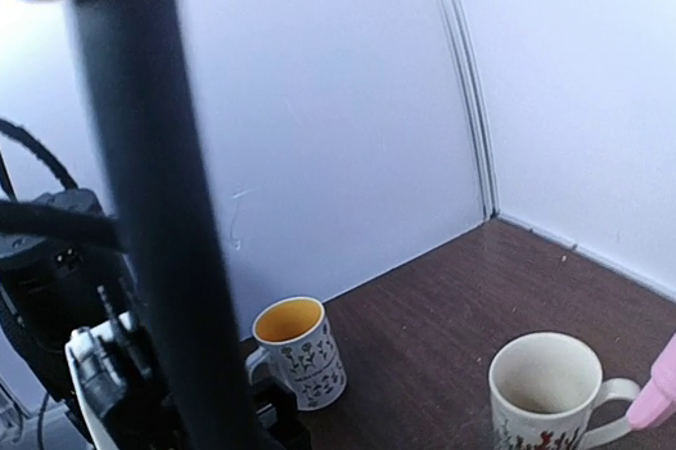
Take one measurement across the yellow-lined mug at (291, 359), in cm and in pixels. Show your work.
Real span ≈ 13.9 cm
Edge pixels: (273, 304), (309, 410)
Span in pixels = √((309 − 273)² + (410 − 304)²) = 112 px
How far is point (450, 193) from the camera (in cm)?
80.4
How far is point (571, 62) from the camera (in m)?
0.484
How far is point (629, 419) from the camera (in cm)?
18.3
